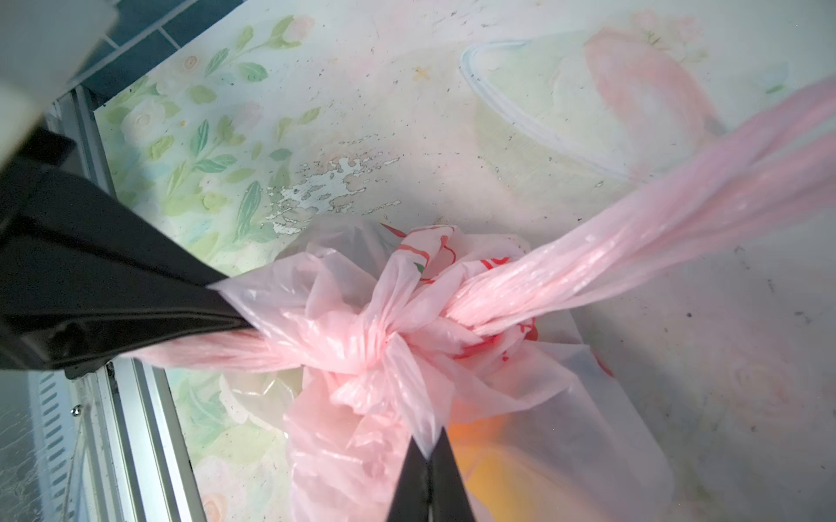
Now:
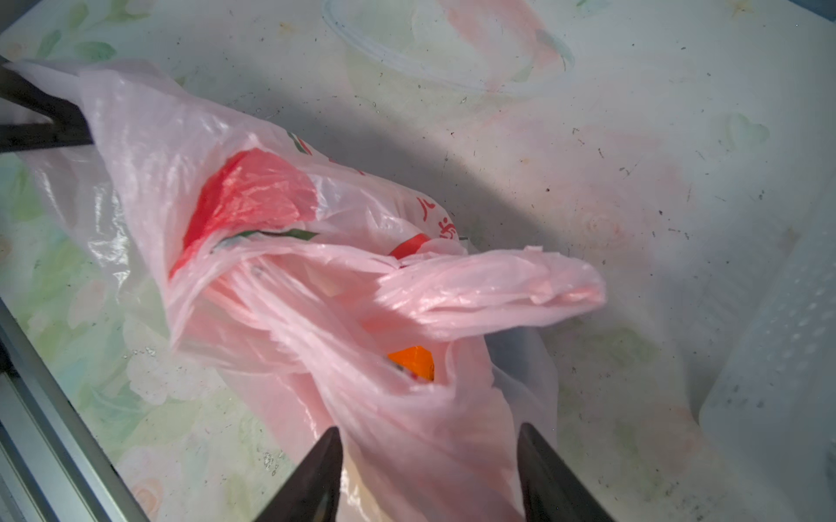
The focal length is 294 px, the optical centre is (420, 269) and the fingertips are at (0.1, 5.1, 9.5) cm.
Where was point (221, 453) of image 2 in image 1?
[282, 494]
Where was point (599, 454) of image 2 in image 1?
out of view
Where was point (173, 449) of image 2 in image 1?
[242, 472]
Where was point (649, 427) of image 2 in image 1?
out of view
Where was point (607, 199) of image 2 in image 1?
[771, 348]
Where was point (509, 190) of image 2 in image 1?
[639, 302]
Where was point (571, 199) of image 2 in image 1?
[720, 334]
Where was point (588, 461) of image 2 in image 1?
out of view
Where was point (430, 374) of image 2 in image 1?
out of view
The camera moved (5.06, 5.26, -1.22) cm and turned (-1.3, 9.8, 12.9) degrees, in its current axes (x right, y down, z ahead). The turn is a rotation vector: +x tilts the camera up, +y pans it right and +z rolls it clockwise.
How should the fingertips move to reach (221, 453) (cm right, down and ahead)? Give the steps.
In image 1: (282, 494)
Lens distortion: small
Without the rotation = (282, 494) rotated by (1.3, -9.8, -12.9) degrees = (278, 534)
Parallax in y = 534 - 453 = 81 px
Pixels from centre = 534 - 269 = 265 px
Depth = (focal length * move down - pixels from centre * move ahead) / parallax = (294 * 5.26 - 265 * (-1.22)) / 81 = (1546.44 - (-323.3)) / 81 = 1869.74 / 81 = 23.1 cm
Right of the camera: about -15.7 cm
Down from the camera: about 13.5 cm
From the fingertips = (right, down, depth) - fingertips = (-15.7, 13.5, 23.1) - (0.1, 5.1, 9.5) = (-15.8, 8.4, 13.6) cm
Between the fingers? no
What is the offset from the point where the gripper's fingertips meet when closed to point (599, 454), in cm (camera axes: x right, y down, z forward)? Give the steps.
In image 1: out of view, so can't triangulate
Depth by eye: about 21.7 cm
Right of the camera: about 13.2 cm
Down from the camera: about 12.8 cm
From the fingertips = (right, down, depth) - fingertips = (13.2, 12.8, 21.7) - (0.1, 5.1, 9.5) = (13.1, 7.7, 12.2) cm
Between the fingers? no
